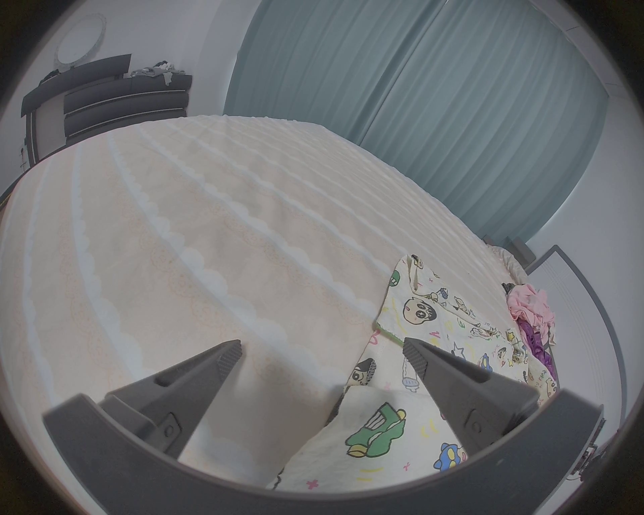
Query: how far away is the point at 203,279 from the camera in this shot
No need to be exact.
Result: approx. 5 in
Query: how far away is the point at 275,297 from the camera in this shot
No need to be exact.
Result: approx. 5 in
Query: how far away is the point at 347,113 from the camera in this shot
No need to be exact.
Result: approx. 43 in
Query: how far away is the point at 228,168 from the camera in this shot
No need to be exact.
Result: approx. 9 in
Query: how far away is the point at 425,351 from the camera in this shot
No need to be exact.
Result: approx. 3 in
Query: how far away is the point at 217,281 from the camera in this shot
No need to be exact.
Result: approx. 5 in
